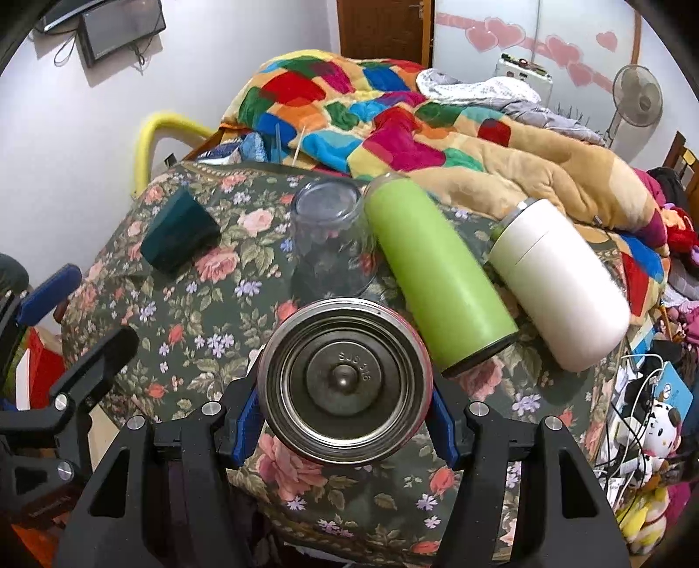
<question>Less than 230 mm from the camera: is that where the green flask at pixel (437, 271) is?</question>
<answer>yes</answer>
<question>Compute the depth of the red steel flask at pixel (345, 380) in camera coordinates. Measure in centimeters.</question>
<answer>8.1</answer>
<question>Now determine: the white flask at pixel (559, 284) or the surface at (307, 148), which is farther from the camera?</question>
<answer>surface at (307, 148)</answer>
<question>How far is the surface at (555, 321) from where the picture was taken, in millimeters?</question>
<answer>159</answer>
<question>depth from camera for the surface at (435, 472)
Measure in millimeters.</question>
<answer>161</answer>
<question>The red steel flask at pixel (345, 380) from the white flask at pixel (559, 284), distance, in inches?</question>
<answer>7.1</answer>
